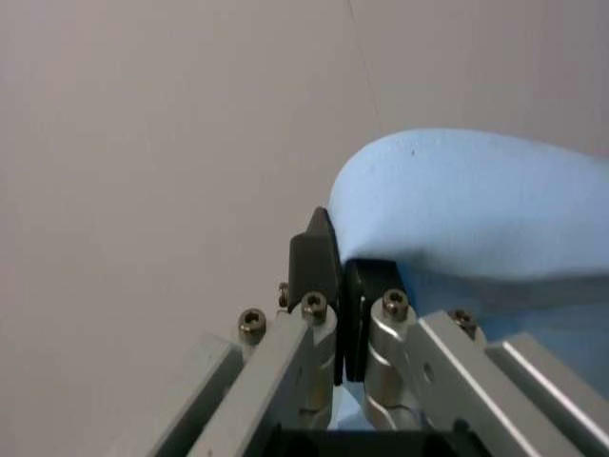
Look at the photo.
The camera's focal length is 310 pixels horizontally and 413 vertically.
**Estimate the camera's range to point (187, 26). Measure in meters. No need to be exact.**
Its depth is about 0.52 m.

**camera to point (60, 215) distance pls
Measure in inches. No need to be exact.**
Roughly 25 in.

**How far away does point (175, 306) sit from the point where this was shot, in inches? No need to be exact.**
Depth: 27 in.

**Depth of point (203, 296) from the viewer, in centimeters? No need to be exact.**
I'd say 68 cm.

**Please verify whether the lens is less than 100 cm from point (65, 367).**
yes

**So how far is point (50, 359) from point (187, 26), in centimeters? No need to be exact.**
Roughly 68 cm in a straight line.

